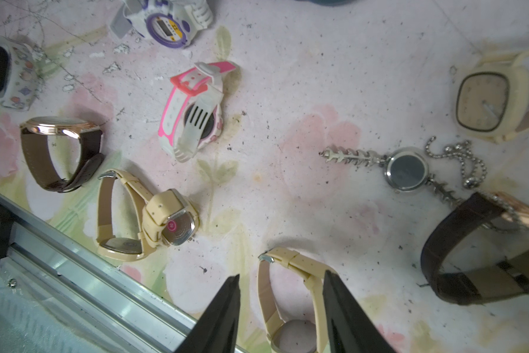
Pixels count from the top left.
Q1. how much sideways and how much vertical for the gripper to target the pink-and-white watch near x=192, y=114
Report lengths in cm. Answer in JSON. Positive means left and up.
A1. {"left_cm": 7, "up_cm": 6}

Q2. Please state the horizontal and vertical adjustment that aligns the gripper's axis with the cream watch near x=264, y=294. Report lengths in cm. Answer in JSON. Use signs: + is left and up.
A2. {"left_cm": 1, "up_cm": -6}

Q3. gripper pushed 7 cm where it points... still short of the cream watch near x=264, y=294? Answer in JSON.
A3. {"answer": false}

Q4. If the gripper moves 7 cm in the direction it points, is it still short of the pink-and-white watch near x=192, y=114, or not? Answer in JSON.
A4. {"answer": true}

